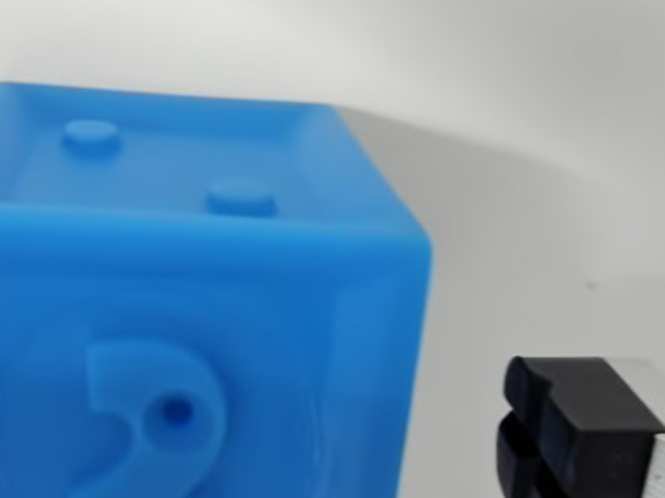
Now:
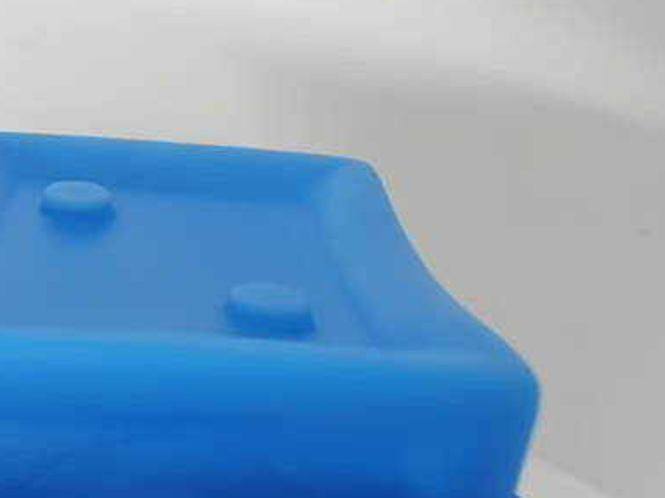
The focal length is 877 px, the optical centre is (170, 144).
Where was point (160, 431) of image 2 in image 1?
moved
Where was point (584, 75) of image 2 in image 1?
[517, 58]
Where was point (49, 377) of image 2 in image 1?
moved
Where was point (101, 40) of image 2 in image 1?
out of view
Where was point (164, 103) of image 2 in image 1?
out of view
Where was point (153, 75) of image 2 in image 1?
out of view
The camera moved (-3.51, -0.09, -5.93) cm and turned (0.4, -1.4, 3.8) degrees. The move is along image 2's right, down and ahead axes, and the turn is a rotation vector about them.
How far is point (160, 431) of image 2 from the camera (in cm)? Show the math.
Same point in image 1: it moved, so can't triangulate
Depth by eye ≈ 6.9 cm
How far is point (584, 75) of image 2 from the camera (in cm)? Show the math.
Same point in image 1: (517, 58)
Lens distortion: small
Without the rotation = (517, 58) rotated by (-0.4, 1.4, -3.8) degrees = (535, 40)
Parallax in x = 535 − 584 = -49 px
Pixels from centre = 535 − 170 = 365 px
Depth = (focal length × move right − pixels from centre × move ahead) / parallax = (877 × (-3.51) − 365 × (-5.93)) / (-49) = (-3078.27 − (-2164.45)) / (-49) = -913.82 / (-49) = 18.6 cm
